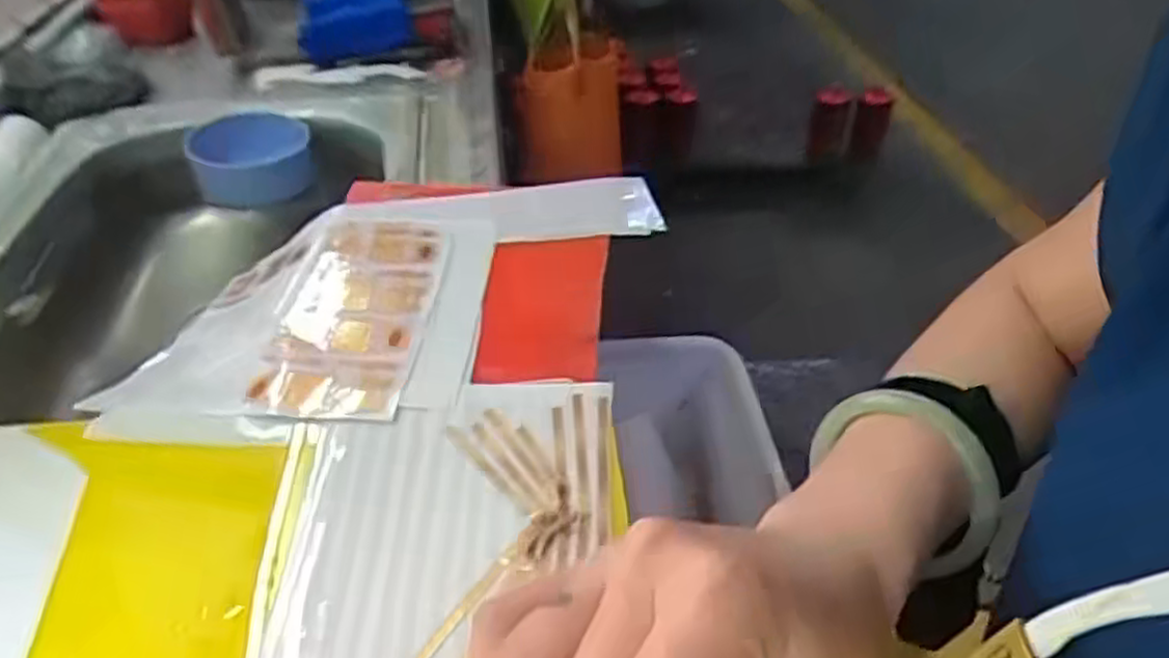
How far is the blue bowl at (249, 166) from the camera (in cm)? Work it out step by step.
Opposite edges: (184, 153), (312, 153)
True size ≈ 12.9 cm
Size in the image = 312 - 184 = 128 px
Focal length ≈ 770 px
Depth = focal length × true size / size in the image = 770 × 12.9 / 128 = 77.6 cm
